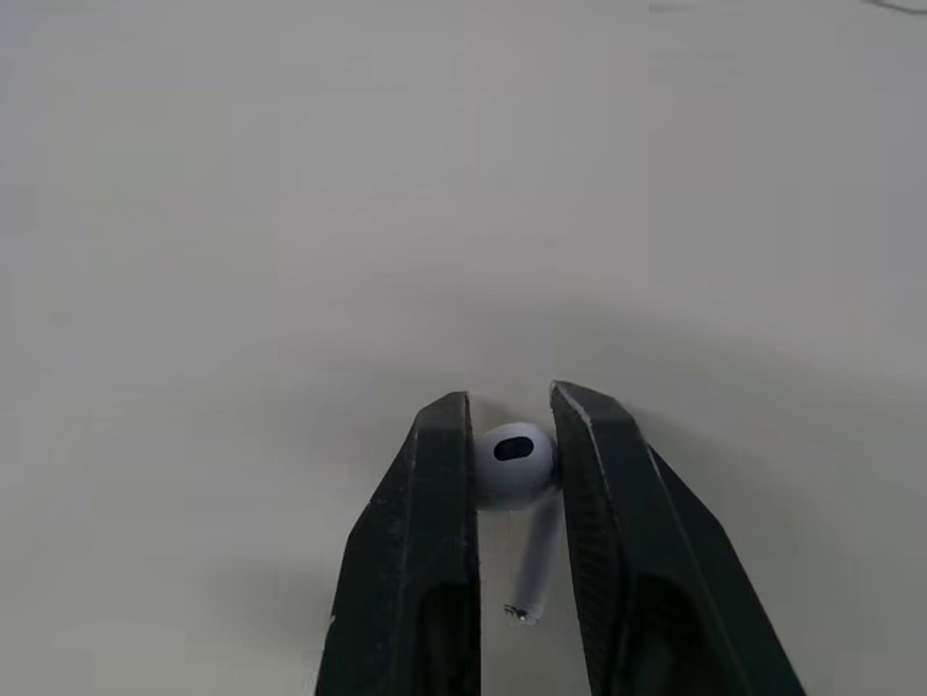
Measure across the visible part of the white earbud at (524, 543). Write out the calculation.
Real size ≈ 3.5 cm
Endpoints: (509, 424), (534, 622)
Size in the image = sqrt((534 - 509)^2 + (622 - 424)^2) = 200 px
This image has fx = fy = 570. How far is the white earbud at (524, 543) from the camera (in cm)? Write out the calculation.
Distance = focal length * real size / size in the image = 570 * 3.5 / 200 = 10.0 cm
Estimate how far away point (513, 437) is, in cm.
9.1
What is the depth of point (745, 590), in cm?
6.1
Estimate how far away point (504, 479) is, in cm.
8.8
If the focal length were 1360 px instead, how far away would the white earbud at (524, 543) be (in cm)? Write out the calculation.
Distance = focal length * real size / size in the image = 1360 * 3.5 / 200 = 23.8 cm
